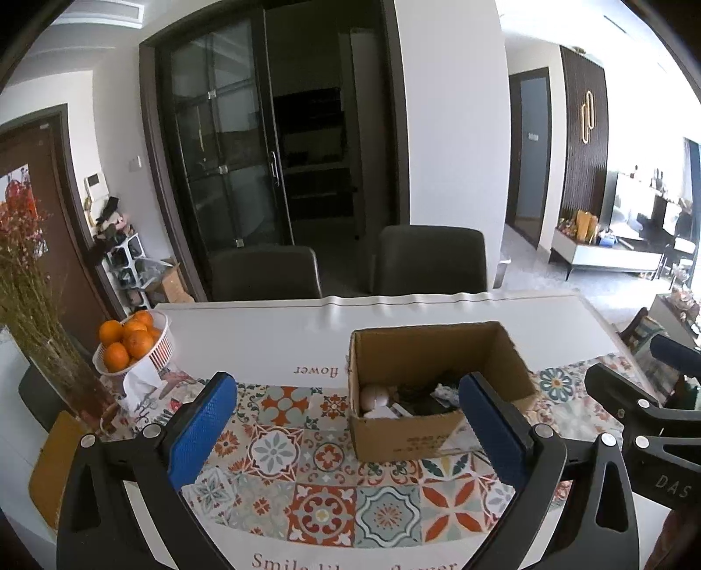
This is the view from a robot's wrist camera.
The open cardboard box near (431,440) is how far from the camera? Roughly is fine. It's roughly 30 cm from the lens.
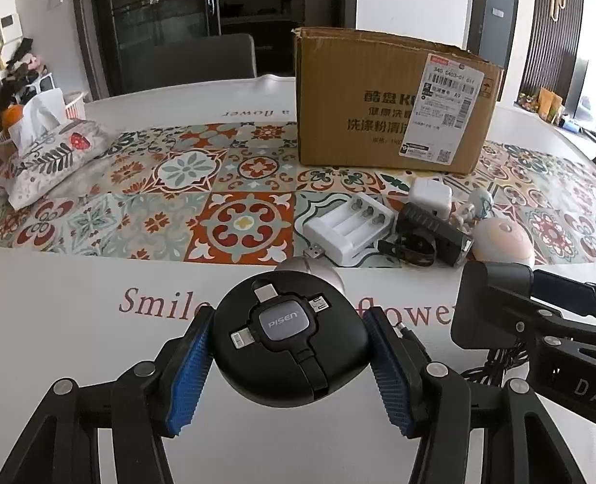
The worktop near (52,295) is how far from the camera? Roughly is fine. It's roughly 21 cm from the lens.
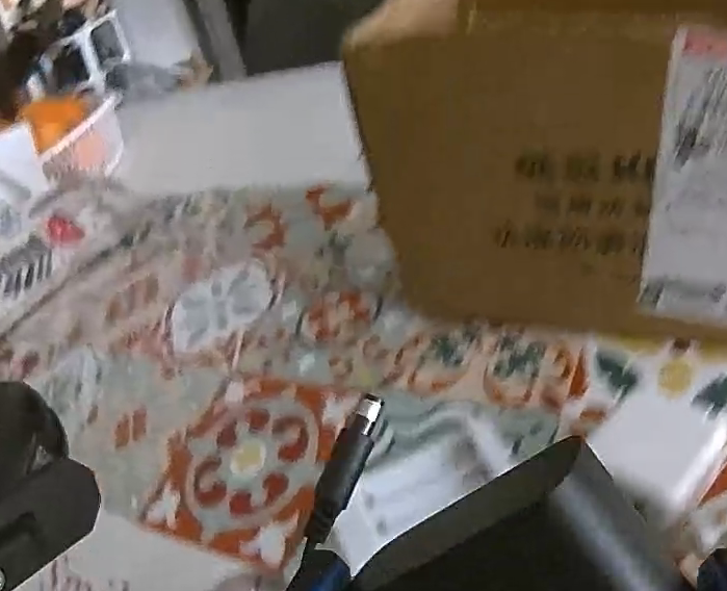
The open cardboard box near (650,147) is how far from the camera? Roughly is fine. It's roughly 21 cm from the lens.
